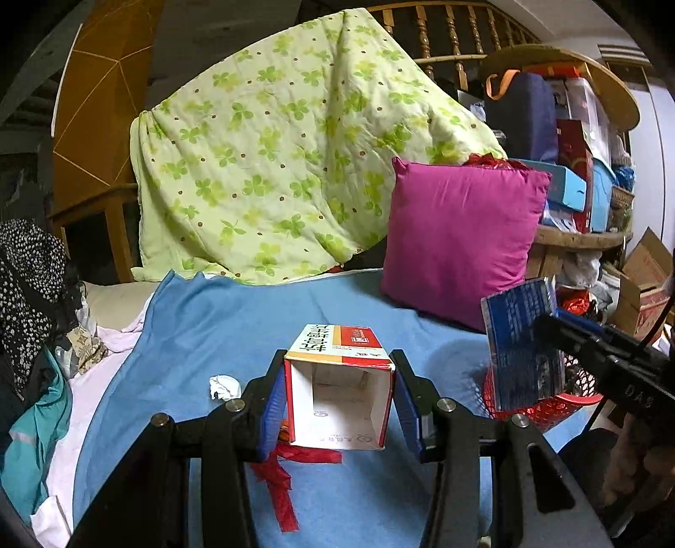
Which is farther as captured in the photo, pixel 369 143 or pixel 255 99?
pixel 255 99

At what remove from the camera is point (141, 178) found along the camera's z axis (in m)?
0.78

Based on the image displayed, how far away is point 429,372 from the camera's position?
430mm

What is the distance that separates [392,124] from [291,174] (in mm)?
471

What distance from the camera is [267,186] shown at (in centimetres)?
97.6

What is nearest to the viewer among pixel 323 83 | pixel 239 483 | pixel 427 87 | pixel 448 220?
pixel 239 483

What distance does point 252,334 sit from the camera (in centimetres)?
56.2

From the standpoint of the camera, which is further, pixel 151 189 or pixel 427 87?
pixel 151 189

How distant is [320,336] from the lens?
142 millimetres

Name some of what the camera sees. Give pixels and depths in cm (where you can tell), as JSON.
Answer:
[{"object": "blue blanket", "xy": [220, 329], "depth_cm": 57.8}, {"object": "wooden railing", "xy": [443, 33]}, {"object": "magenta cushion", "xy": [460, 240], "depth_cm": 47.6}, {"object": "green clover-print quilt", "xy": [292, 169], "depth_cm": 98.7}]

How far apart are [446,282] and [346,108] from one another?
740 millimetres

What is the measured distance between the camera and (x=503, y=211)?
1.342ft

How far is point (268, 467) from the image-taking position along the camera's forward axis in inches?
10.31

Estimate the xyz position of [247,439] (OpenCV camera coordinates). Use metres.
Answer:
(-0.026, 0.044, 0.063)

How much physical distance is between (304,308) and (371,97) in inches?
29.82

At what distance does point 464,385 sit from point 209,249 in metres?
0.89

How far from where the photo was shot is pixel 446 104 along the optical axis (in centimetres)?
66.4

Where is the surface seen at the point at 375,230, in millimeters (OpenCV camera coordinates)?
(141, -218, 930)
